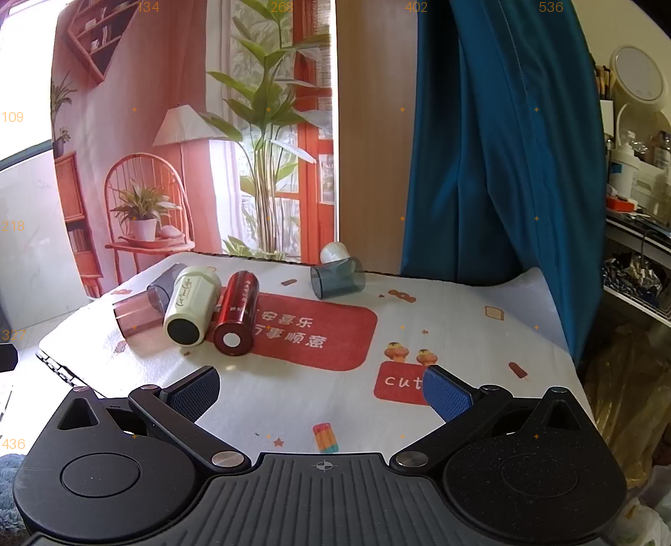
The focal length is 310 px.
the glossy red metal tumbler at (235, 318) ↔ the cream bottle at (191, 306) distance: 7.9 cm
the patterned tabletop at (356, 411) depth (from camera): 35.8 cm
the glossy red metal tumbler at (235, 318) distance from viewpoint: 44.2 cm
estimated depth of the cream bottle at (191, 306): 45.1 cm
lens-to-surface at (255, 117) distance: 78.2 cm
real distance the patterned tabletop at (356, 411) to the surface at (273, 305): 29.2 cm
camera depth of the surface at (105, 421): 6.1 cm
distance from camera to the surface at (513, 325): 50.0 cm
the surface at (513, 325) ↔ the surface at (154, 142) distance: 112.2 cm
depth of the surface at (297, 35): 64.5 cm
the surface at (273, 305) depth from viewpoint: 58.6 cm
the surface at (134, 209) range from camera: 96.8 cm
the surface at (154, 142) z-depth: 83.7 cm
